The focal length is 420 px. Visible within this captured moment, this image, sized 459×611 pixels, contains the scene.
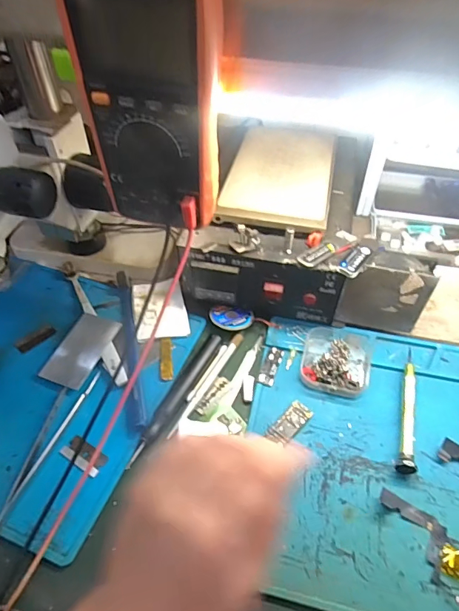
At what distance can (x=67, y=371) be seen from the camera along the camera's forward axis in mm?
401

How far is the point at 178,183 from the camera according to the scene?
309 mm

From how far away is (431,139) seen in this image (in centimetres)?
50.1

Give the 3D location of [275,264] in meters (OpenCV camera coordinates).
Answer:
(0.043, -0.039, 0.396)

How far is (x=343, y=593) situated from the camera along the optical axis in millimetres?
289

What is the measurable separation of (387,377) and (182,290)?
0.224 meters

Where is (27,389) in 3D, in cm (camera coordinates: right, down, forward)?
(-18.7, 7.8, 39.1)

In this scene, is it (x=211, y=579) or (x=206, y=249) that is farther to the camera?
(x=206, y=249)

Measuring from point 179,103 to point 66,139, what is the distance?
0.159 m

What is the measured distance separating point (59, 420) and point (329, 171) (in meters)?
0.367

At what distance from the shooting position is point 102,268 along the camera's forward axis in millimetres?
496

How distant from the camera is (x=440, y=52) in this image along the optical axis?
16.38 inches

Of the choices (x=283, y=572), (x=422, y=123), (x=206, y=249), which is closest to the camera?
(x=283, y=572)

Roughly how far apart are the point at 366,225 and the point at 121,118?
1.234ft

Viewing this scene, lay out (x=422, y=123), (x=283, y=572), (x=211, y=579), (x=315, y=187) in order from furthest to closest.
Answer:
1. (x=422, y=123)
2. (x=315, y=187)
3. (x=283, y=572)
4. (x=211, y=579)

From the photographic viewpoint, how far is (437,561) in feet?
0.987

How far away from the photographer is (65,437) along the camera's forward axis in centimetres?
36.4

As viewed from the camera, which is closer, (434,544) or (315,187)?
(434,544)

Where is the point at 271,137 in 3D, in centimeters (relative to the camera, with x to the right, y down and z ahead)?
(5.1, -20.4, 51.5)

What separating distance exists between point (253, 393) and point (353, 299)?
0.137 metres

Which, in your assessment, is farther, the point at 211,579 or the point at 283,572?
the point at 283,572

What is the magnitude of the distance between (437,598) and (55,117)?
1.597 feet

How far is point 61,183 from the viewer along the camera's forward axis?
0.382 meters
